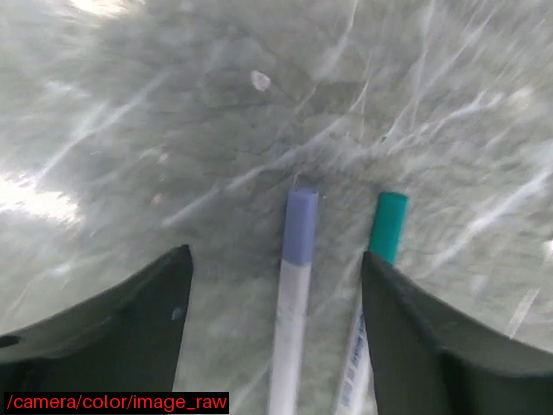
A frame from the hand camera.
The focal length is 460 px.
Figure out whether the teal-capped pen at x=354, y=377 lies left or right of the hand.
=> right
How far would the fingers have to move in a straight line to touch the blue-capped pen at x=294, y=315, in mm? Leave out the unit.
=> 63
